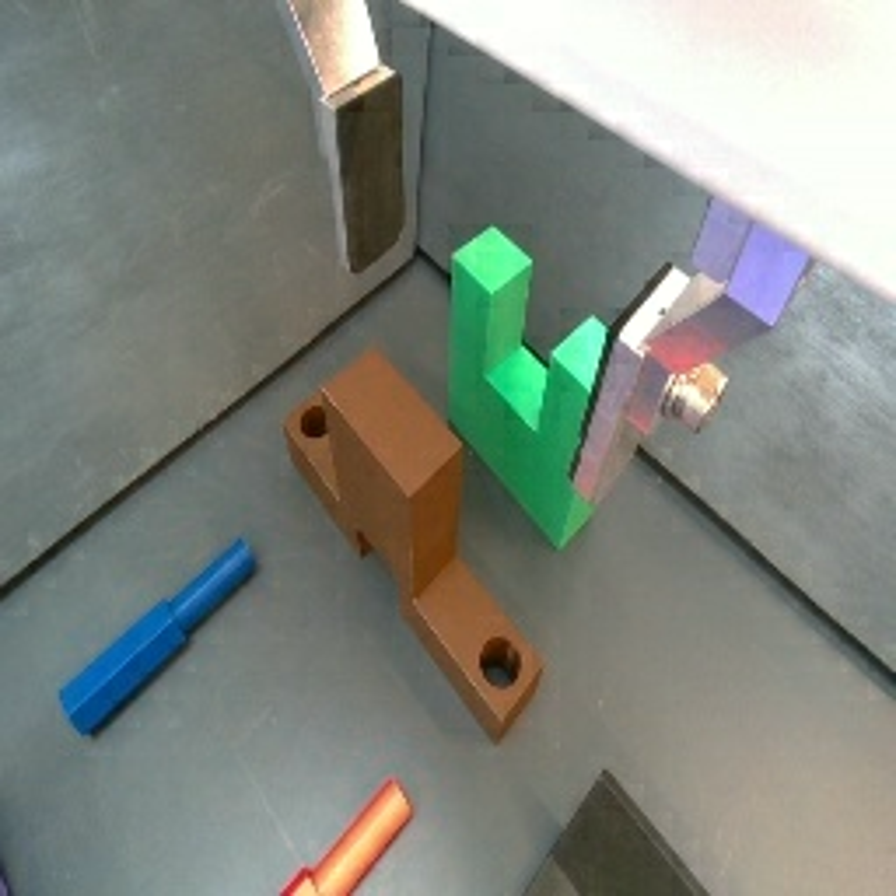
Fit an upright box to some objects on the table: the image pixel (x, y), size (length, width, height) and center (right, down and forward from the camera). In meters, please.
brown block with holes: [372, 449]; [0.177, 0.033, 0.100]; [-0.026, 0.024, 0.273] m

